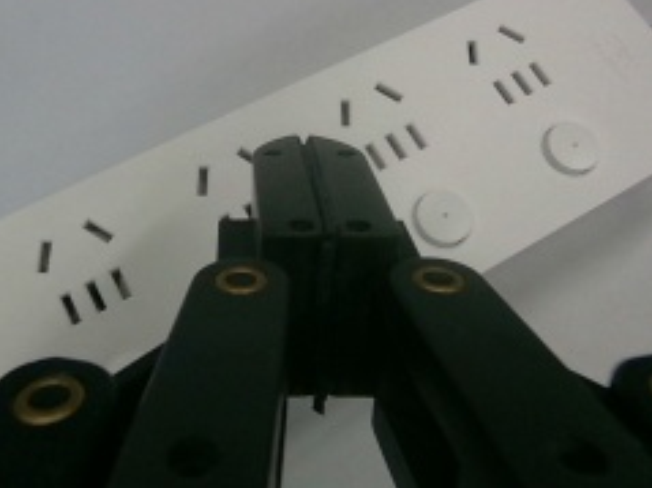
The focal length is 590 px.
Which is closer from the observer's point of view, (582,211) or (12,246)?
(12,246)

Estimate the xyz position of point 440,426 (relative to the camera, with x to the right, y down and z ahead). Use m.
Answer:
(0.011, 0.019, 0.063)

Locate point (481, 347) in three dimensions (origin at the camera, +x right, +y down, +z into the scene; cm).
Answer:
(1.6, 1.1, 6.4)

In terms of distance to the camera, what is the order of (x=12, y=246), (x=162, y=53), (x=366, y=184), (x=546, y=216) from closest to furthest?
(x=366, y=184)
(x=12, y=246)
(x=546, y=216)
(x=162, y=53)

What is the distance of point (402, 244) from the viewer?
0.082m

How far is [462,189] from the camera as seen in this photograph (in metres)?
0.155

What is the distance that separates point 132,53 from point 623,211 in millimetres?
164

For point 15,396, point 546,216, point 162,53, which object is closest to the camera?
point 15,396

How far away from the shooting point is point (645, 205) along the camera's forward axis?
0.198m

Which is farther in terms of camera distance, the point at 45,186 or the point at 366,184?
the point at 45,186

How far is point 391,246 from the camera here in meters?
0.080

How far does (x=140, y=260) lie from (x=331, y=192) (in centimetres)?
6.6

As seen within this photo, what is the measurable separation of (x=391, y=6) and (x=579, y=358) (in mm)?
128

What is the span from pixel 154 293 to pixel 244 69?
3.46 inches

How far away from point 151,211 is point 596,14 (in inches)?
5.46

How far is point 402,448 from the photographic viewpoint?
0.077 metres

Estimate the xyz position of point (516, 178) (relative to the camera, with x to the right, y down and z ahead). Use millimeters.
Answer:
(49, -17, 159)

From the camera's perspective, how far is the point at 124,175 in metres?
0.142

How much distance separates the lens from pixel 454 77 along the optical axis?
0.164m

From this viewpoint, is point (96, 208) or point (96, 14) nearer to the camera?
point (96, 208)

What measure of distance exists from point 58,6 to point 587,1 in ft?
0.544

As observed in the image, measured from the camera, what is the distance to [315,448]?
16.0cm

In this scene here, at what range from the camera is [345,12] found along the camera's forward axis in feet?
0.659
